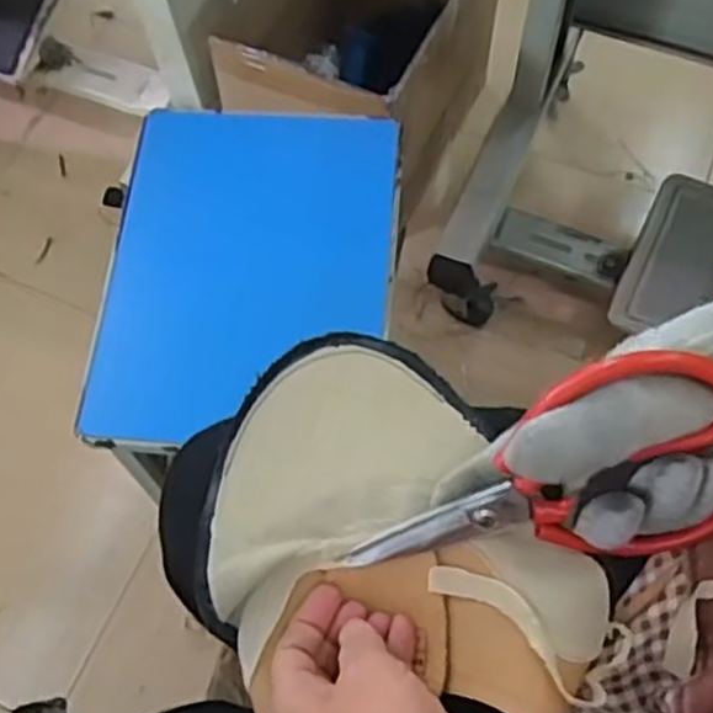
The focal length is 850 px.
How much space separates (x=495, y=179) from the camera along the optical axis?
1.15 meters

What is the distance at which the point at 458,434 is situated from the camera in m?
0.41

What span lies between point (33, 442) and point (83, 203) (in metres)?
0.36

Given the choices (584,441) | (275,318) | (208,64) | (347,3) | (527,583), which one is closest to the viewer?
(584,441)

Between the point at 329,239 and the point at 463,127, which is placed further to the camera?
the point at 463,127

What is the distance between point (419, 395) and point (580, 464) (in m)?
0.10

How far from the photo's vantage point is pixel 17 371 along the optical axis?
3.784 feet

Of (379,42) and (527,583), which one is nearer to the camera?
(527,583)

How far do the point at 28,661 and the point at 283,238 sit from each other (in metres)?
0.62

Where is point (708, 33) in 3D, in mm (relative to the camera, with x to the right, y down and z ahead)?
(434, -397, 1069)

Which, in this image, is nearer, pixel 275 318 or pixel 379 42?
pixel 275 318

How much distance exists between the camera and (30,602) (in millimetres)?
1027

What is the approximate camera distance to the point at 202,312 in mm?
723

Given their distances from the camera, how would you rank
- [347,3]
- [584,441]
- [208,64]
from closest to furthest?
1. [584,441]
2. [208,64]
3. [347,3]

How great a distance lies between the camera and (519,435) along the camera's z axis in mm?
345

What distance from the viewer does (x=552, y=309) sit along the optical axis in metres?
1.18

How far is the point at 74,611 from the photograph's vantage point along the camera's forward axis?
1.02m

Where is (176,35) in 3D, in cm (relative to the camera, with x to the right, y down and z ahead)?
(-21.6, -38.6, 104.0)

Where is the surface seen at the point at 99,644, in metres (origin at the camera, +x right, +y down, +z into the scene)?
(-0.308, 0.346, 1.005)

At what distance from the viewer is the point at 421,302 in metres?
1.18

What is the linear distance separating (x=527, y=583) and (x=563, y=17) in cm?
86.1

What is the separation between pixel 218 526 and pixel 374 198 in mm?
417

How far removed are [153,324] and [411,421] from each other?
0.36 metres
